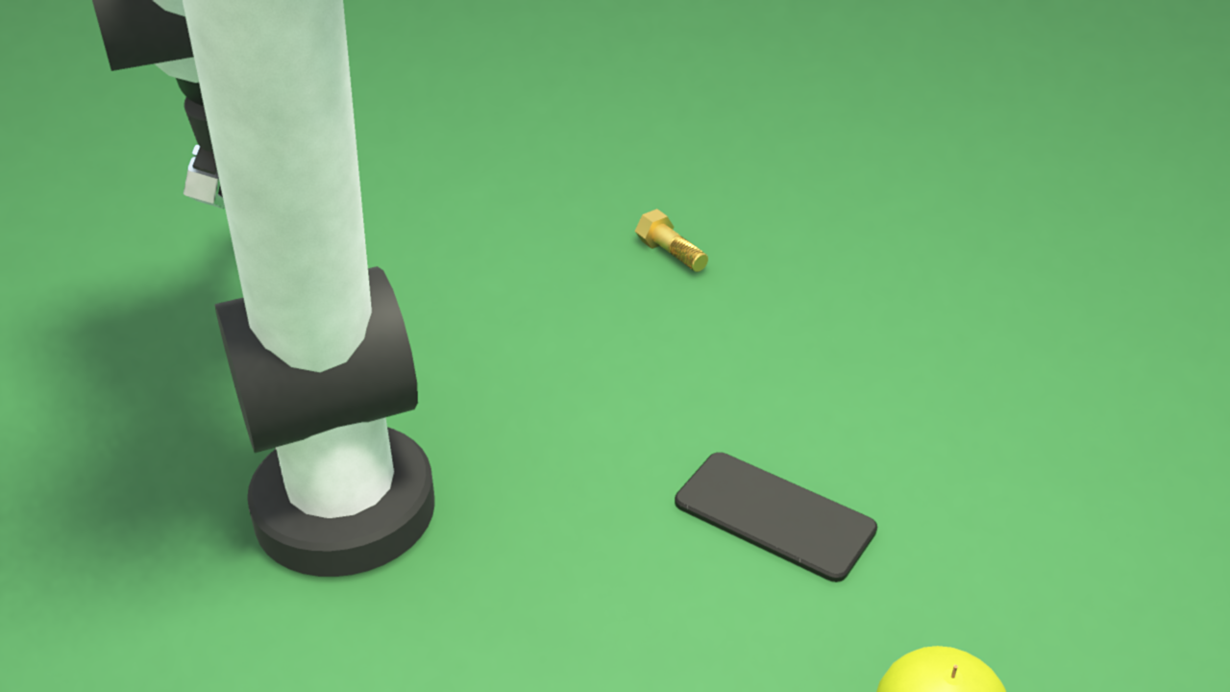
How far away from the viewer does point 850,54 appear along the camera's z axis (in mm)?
1568

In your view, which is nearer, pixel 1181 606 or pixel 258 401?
pixel 258 401

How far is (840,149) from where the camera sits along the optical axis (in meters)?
1.379

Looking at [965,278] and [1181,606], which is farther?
[965,278]

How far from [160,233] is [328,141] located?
2.115ft

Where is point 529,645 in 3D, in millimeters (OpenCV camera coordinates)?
(-58, 204, 848)

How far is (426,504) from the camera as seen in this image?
91.5cm

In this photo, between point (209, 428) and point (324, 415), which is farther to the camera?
point (209, 428)

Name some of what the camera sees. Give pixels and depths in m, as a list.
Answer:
- bolt [665, 237]: 1.200 m

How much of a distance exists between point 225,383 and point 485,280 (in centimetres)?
26.0

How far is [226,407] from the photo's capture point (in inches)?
40.91

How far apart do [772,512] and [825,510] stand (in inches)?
1.60

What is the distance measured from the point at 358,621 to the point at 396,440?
5.92 inches

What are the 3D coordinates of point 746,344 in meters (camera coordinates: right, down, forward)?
(0.116, -0.001, 1.106)

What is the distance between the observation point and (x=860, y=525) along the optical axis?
92.4cm

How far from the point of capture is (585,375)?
107.2 centimetres

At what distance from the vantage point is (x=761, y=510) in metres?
0.936

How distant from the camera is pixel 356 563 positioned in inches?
34.87
